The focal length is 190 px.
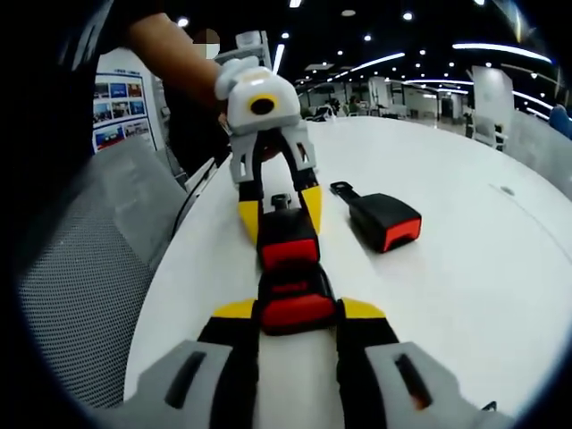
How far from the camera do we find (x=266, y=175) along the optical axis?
1.258 ft

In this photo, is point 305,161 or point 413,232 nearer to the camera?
point 413,232

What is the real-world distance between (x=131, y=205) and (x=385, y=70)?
6.944 metres

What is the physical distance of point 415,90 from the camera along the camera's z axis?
13.078 feet

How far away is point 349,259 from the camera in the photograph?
0.157 metres

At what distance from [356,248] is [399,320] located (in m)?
0.079

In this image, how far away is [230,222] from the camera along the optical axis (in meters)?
0.244

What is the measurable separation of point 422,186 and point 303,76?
22.242ft

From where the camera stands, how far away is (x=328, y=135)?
2.282 ft

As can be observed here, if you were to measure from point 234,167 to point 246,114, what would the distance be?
2.31 inches

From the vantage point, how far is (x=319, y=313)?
9.9 cm

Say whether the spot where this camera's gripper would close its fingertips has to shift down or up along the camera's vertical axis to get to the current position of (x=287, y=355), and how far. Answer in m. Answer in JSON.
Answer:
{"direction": "down", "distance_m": 0.023}

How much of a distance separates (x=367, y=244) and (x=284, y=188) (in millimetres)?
181

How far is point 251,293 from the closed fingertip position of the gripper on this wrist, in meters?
0.042

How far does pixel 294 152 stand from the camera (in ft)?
0.632

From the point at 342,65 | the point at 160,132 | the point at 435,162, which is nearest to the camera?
the point at 435,162

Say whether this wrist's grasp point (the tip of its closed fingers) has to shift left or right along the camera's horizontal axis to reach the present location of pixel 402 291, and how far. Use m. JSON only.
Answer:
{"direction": "right", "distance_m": 0.078}

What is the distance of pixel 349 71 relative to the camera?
4615 mm

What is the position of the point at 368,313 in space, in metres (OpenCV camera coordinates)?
(0.040, 0.050, 0.086)

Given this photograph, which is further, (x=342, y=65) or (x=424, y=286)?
(x=342, y=65)

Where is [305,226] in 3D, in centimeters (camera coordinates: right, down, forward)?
(1.0, 0.6, 16.1)

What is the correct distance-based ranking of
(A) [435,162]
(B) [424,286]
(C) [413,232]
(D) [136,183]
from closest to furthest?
(B) [424,286] → (C) [413,232] → (D) [136,183] → (A) [435,162]

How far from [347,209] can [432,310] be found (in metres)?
0.153

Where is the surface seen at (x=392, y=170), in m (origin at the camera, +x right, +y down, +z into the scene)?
(0.185, -0.092, 0.310)

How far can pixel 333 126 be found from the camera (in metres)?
0.939

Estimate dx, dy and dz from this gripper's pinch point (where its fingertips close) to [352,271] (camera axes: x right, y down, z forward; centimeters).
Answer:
(4.4, -1.9, 2.1)
